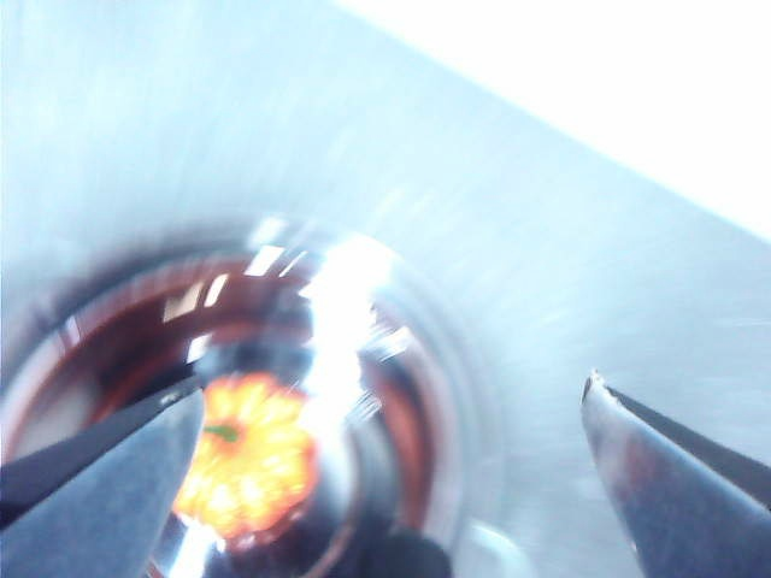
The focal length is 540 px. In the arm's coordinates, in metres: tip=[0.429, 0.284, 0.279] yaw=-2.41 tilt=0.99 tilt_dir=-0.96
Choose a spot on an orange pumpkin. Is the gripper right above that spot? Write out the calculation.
Orange pumpkin: at (247, 458)
Where the gripper would land: (321, 551)
Offset right in the image ≈ -0.045 m
Offset up in the image ≈ 0.029 m
Image right, in the arm's axes = (cos(yaw), sin(yaw)) = (cos(-2.41), sin(-2.41)) = (-0.744, -0.668)
Image up, in the arm's axes = (-sin(yaw), cos(yaw)) = (0.668, -0.744)
Move = offset right × image right + offset up × image up = -0.045 × (-0.744, -0.668) + 0.029 × (0.668, -0.744) = (0.053, 0.008) m
New position = tip + move = (0.429, 0.284) + (0.053, 0.008) = (0.482, 0.292) m
Length of the move = √(0.053² + 0.008²) = 0.054 m
Lined up (within 0.02 m)? 0.054 ≥ 0.02, so no
